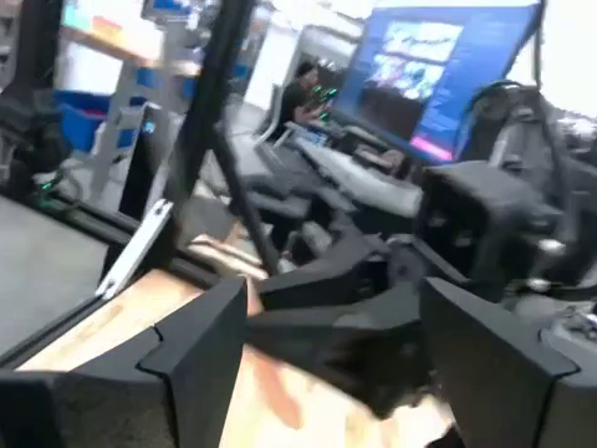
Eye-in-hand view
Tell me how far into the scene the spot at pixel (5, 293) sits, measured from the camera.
160.4 cm

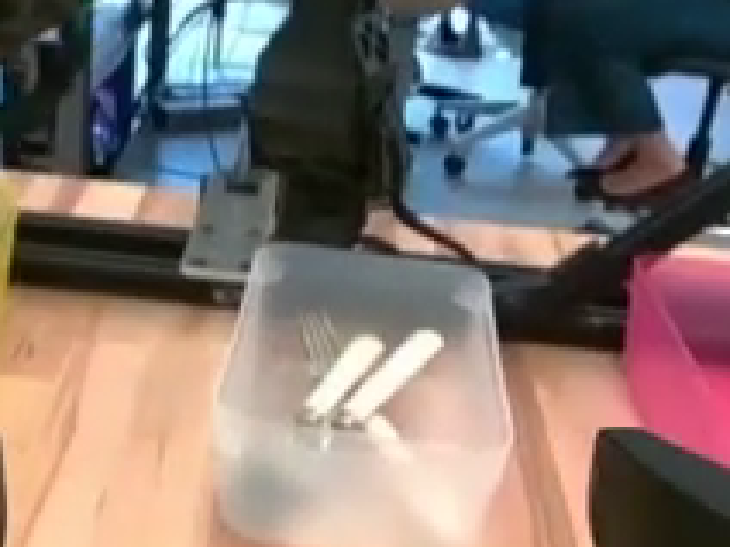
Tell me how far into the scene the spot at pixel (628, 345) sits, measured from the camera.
67.3 cm

